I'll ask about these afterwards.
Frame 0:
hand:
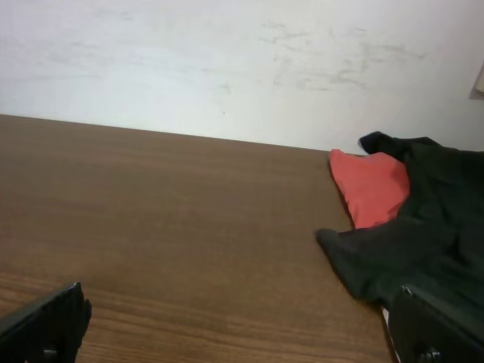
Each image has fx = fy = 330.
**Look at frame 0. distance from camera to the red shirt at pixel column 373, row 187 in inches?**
19.3 in.

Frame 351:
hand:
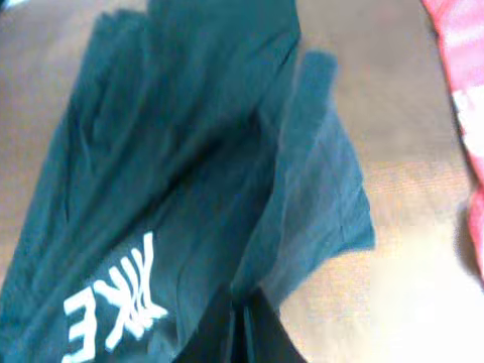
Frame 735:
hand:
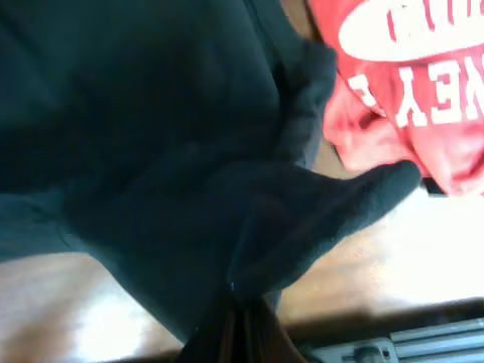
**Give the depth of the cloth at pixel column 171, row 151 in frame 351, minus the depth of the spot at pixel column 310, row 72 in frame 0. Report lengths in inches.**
-6.0 in.

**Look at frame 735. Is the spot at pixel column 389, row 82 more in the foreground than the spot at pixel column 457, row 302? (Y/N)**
Y.

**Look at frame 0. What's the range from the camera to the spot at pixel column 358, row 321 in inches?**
11.5 in.

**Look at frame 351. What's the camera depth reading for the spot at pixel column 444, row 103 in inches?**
12.4 in.

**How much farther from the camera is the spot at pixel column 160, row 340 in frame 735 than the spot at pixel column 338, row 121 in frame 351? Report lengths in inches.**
2.1 in.

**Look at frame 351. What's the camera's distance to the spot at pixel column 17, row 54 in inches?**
21.5 in.

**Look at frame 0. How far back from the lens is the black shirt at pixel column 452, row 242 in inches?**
15.0 in.

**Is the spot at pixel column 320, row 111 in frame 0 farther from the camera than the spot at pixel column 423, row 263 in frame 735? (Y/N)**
Y.

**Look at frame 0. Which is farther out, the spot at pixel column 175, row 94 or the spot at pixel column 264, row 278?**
The spot at pixel column 175, row 94.

